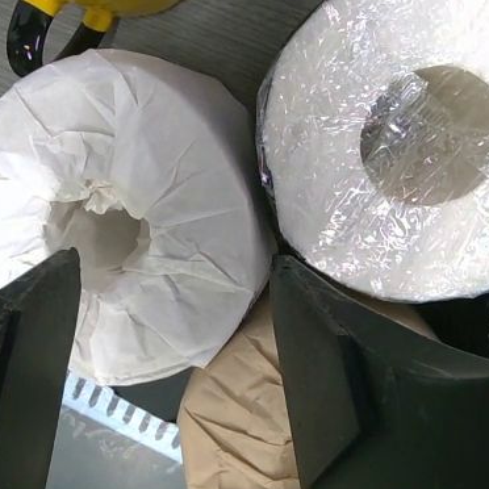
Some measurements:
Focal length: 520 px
Query: Would the white roll seen at [430, 136] remain out ahead of the end effector after it moves 2.2 inches forward?
a: No
b: Yes
Result: a
Query: Does the direction the gripper faces take it within 1 inch of the white roll seen at [430, 136]?
a: No
b: Yes
Result: a
